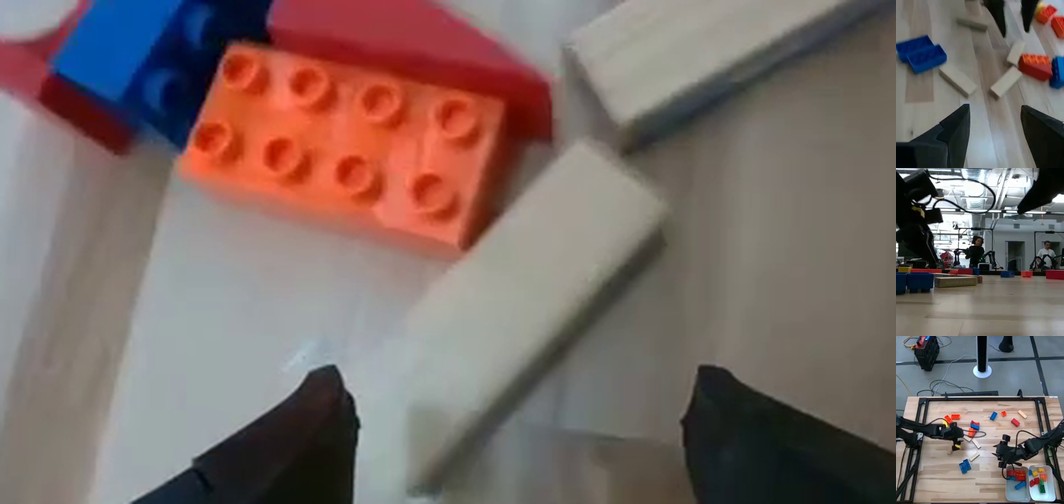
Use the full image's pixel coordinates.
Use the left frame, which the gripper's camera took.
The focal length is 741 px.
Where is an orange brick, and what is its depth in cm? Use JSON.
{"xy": [351, 121], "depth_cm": 15.0}
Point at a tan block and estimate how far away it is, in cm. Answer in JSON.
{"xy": [525, 309], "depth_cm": 14.2}
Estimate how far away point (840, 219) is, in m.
0.150
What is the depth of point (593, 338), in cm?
15.3
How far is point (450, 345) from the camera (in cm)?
14.2
